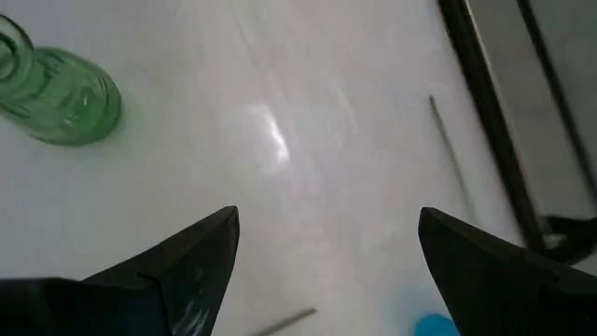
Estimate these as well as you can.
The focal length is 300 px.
1. what depth is the surface at (415,43) at
Reply in plain English.
Along the camera's viewing axis, the surface at (415,43) is 37.0 centimeters out.
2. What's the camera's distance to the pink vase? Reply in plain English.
This photo doesn't show any pink vase.
3. The surface at (254,259) is how far from the camera? Reply in plain English.
The distance from the camera to the surface at (254,259) is 31.4 centimeters.
4. Compute the norm of the vector from the green vase at (55,93) to the surface at (273,35). Reply in plain English.
Measured point to point, the green vase at (55,93) and the surface at (273,35) are 21.0 centimeters apart.
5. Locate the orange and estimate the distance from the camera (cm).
I can't tell, because I don't see any orange.
